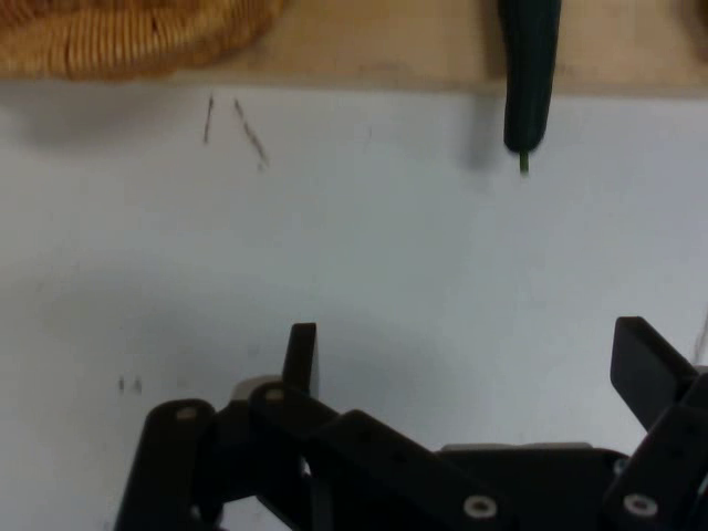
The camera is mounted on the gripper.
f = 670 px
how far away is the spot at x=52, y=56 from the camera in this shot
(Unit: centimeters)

30.9

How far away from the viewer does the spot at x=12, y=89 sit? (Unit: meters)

0.387

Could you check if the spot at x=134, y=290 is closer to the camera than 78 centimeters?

yes

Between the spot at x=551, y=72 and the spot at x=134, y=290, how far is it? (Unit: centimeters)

24.1

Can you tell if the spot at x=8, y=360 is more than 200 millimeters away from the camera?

yes

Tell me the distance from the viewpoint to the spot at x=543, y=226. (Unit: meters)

0.349

